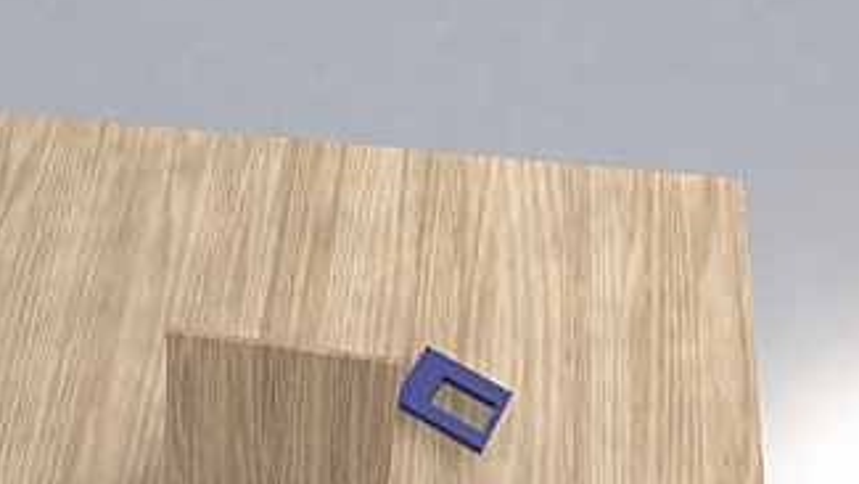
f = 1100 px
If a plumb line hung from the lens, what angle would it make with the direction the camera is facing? About 26°.
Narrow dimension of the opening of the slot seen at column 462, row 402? About 2.5 centimetres.
